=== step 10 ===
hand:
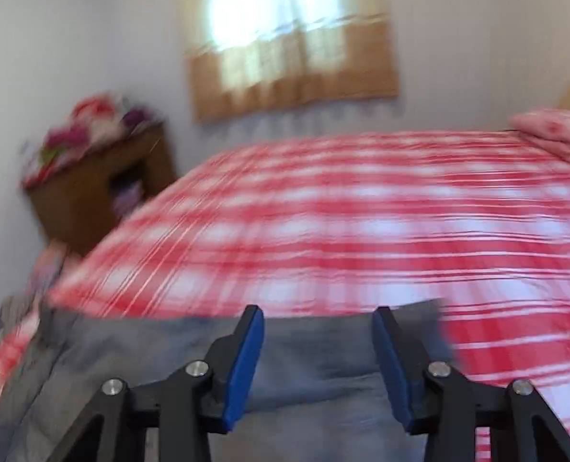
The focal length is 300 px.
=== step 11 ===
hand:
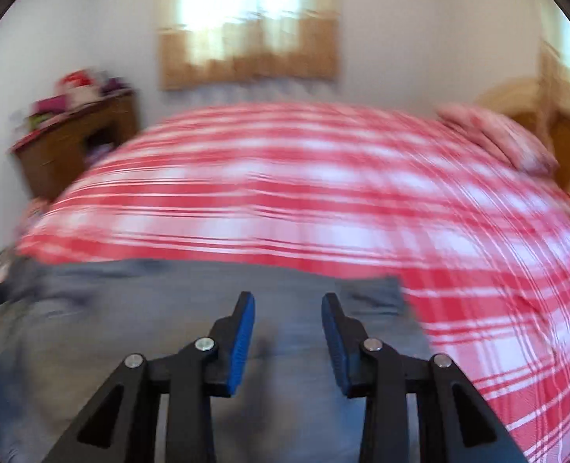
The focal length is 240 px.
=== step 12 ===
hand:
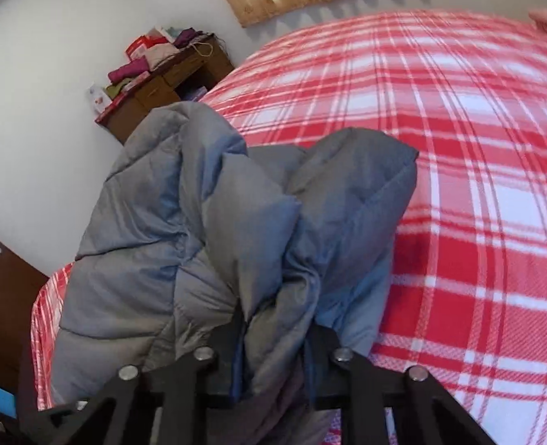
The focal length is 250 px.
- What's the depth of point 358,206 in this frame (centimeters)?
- About 10.7 cm
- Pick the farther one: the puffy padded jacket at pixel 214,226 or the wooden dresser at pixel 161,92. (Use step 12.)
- The wooden dresser
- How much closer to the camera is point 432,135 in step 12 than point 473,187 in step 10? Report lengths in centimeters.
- 34.4 cm
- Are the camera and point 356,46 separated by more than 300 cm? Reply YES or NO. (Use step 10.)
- NO
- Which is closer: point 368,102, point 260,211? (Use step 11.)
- Point 260,211
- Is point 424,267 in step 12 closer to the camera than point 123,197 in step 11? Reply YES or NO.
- YES
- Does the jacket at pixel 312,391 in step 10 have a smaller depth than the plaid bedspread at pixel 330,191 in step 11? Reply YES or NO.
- YES
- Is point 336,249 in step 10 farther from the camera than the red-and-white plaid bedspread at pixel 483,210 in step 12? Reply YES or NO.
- YES
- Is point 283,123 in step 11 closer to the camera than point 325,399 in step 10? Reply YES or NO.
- NO
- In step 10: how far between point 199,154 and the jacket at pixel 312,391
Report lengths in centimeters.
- About 220.0 cm
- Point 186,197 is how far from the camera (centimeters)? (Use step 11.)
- About 35.1 cm
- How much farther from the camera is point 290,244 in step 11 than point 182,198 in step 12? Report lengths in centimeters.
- 13.8 cm
